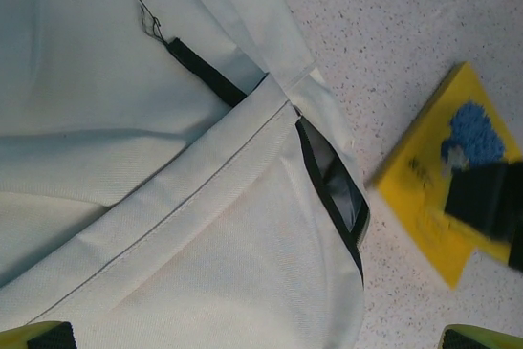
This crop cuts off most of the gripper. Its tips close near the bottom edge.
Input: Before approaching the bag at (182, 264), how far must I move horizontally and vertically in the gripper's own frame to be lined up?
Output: To center the bag at (182, 264) on the tool axis, the gripper moves 4.0 centimeters to the left and 4.9 centimeters down.
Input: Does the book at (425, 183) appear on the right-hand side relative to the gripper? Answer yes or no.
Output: Yes
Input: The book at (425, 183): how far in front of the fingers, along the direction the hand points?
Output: Roughly 27.7 centimeters.
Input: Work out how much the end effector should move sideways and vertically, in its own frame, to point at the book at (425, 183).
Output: It's 17.1 centimeters to the right and 7.6 centimeters down in the gripper's frame.
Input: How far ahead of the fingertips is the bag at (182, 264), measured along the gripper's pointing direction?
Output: 10.0 centimeters ahead.
